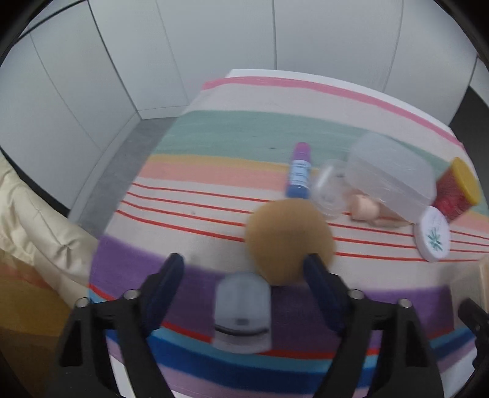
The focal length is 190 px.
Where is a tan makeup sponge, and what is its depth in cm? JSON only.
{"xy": [287, 230], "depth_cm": 11.7}
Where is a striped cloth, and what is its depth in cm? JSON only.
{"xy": [221, 160], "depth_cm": 17.9}
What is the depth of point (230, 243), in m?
0.141
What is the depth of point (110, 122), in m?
0.797
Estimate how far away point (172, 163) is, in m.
0.185
